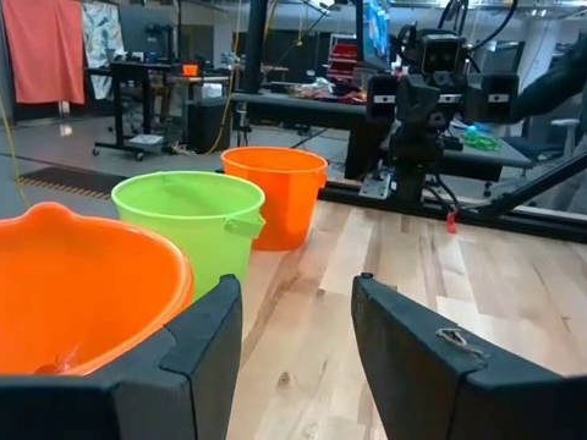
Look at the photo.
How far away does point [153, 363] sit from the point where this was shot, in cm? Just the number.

6.0

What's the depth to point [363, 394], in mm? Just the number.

316

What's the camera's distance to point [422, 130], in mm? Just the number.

664

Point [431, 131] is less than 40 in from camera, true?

Yep.

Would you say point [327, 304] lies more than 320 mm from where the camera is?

Yep.

